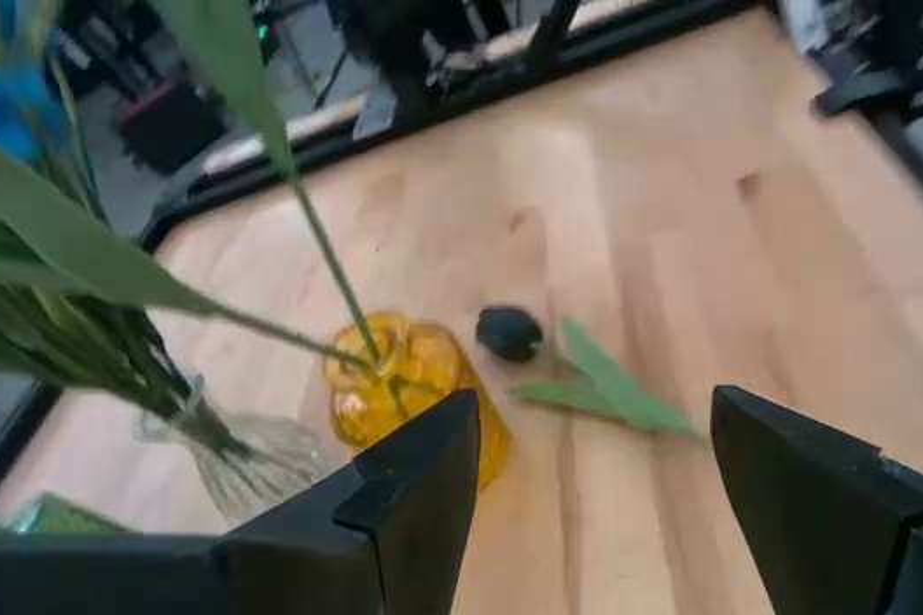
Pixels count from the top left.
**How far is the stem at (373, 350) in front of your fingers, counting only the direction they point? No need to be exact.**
Approx. 14 centimeters.

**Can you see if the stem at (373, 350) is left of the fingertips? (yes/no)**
Yes

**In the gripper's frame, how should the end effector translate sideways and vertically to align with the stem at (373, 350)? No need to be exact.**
9 centimeters to the left, then 5 centimeters down.

